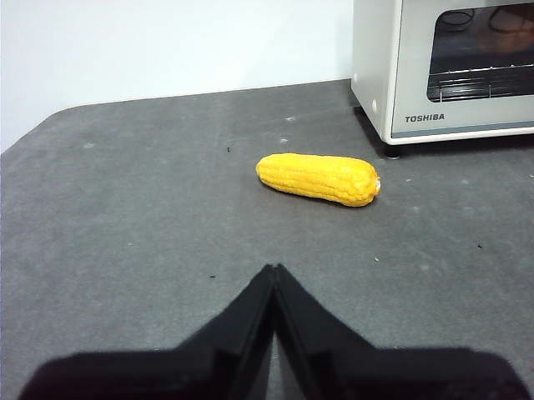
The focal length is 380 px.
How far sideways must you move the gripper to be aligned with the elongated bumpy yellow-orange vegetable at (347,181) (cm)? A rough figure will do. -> Right 7 centimetres.
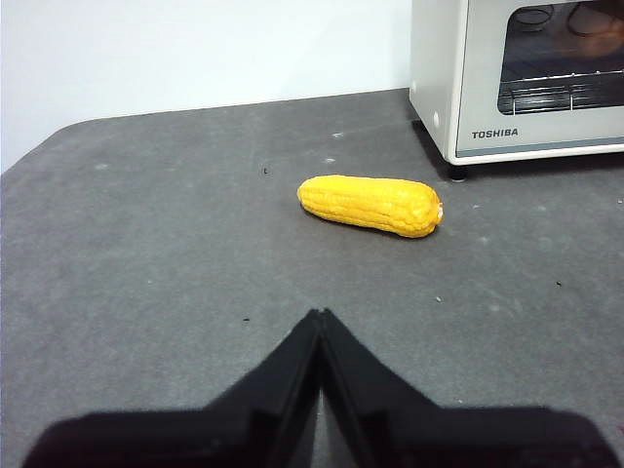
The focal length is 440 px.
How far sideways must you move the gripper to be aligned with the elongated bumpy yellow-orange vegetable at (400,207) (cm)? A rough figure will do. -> Right 6 centimetres.
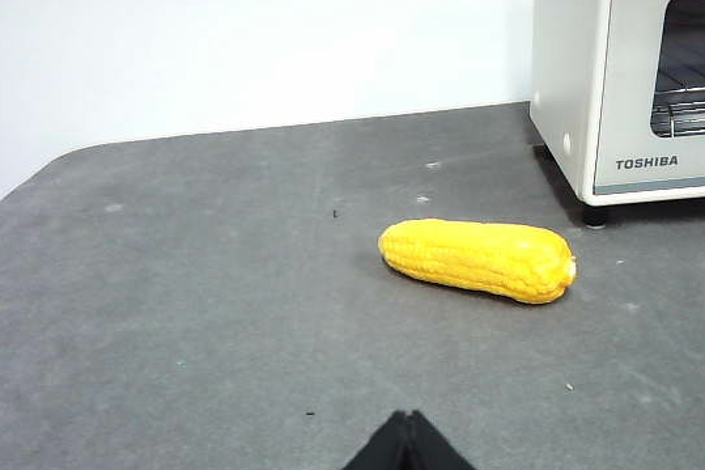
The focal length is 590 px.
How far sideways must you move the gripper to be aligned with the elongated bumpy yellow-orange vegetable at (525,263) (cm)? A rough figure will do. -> Right 7 centimetres.
